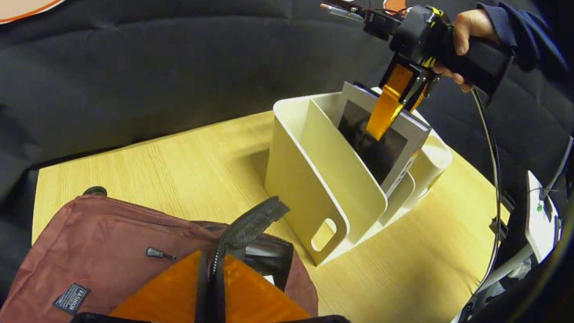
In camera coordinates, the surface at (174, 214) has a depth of 42.1 centimetres.
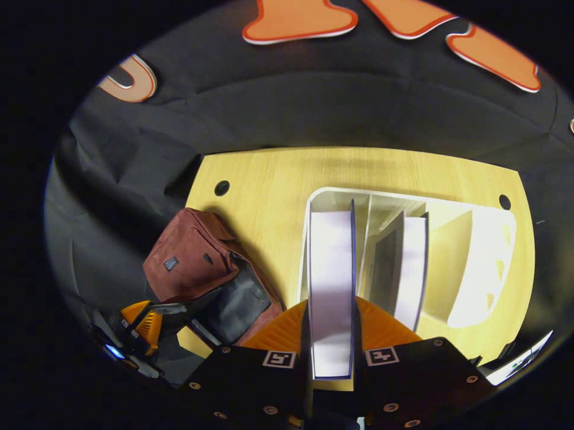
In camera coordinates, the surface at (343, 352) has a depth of 10.8 centimetres.
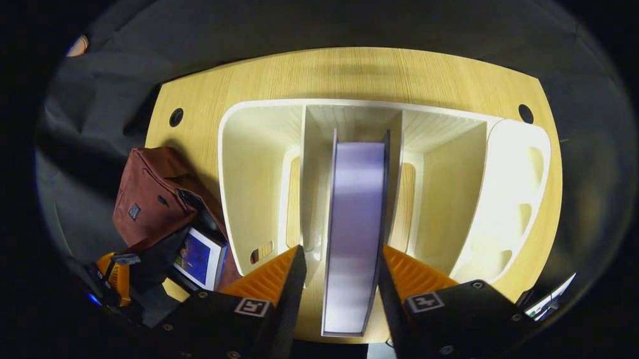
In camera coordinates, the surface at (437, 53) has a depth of 30.2 centimetres.
